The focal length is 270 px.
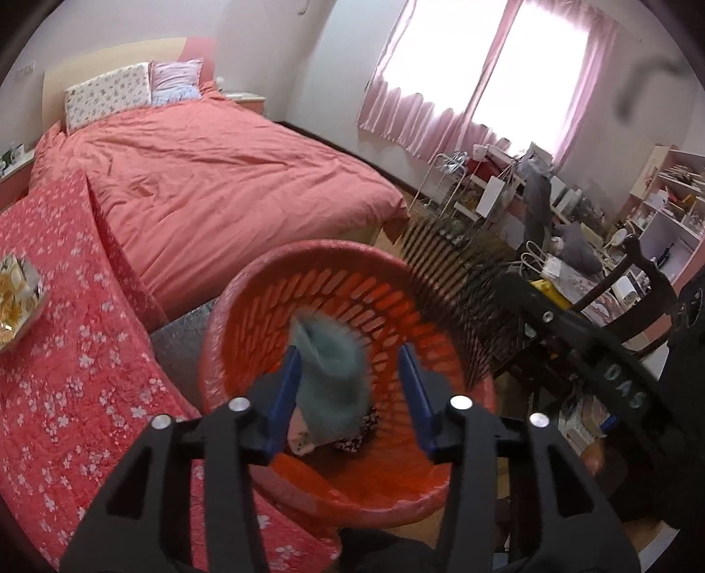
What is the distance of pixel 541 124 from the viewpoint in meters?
1.326

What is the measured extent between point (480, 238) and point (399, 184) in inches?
40.89

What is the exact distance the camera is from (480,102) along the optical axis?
151.1cm

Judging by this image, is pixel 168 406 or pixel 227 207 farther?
pixel 227 207

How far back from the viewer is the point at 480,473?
0.155 ft

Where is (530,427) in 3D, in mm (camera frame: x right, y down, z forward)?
(54, 42, 61)

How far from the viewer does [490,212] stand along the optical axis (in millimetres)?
1492

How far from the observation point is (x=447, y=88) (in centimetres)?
159.6

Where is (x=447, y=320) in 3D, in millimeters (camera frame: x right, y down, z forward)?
(109, 36, 296)

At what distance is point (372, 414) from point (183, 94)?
7.143 feet

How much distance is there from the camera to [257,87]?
2.014 m

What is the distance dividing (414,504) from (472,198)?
1947mm

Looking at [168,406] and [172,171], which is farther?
[172,171]

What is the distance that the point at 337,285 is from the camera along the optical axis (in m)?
0.325

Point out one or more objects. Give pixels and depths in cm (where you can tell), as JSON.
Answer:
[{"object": "red slotted plastic basket", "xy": [282, 282], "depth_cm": 27.5}, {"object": "red floral cloth", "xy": [57, 352]}]

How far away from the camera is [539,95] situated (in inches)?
47.87

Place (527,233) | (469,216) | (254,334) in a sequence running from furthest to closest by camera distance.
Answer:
(469,216) > (527,233) > (254,334)

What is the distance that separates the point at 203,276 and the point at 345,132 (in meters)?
2.390
